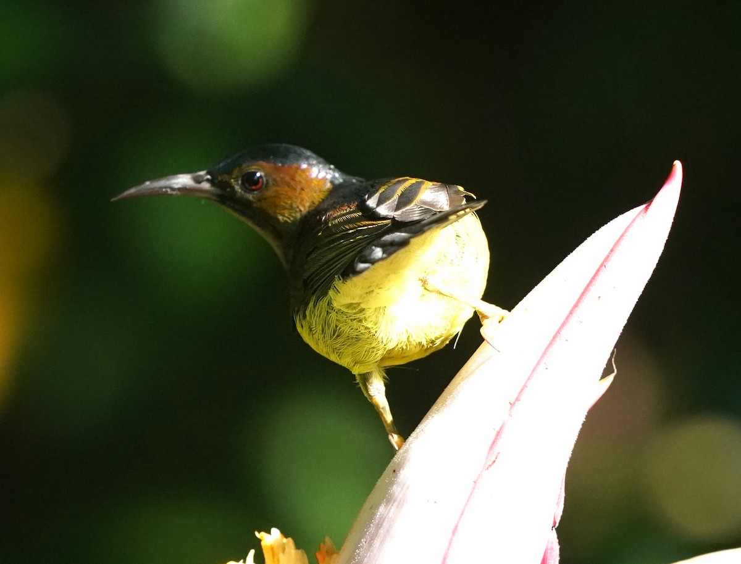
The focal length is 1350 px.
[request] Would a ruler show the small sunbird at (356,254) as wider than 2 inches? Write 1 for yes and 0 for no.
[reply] 0
